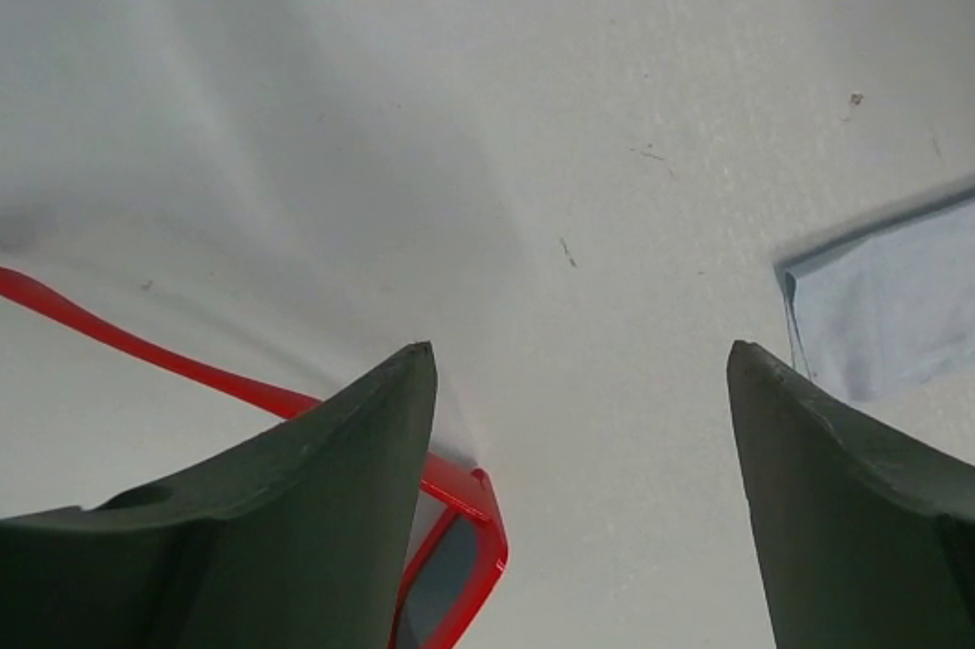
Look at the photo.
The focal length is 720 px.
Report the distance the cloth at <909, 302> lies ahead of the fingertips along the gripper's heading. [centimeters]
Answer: 7.1 centimeters.
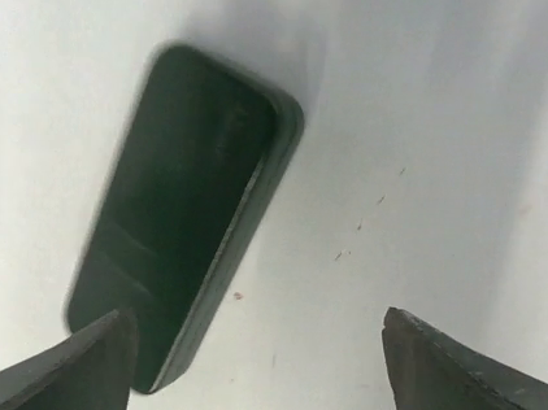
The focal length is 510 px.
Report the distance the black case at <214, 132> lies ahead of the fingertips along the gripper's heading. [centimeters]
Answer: 9.0 centimeters.
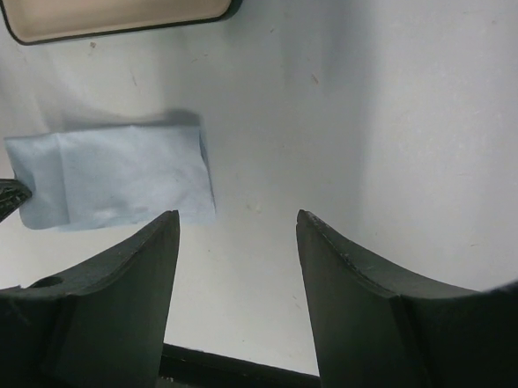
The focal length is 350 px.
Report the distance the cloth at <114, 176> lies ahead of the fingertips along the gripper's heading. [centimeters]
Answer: 7.7 centimeters.
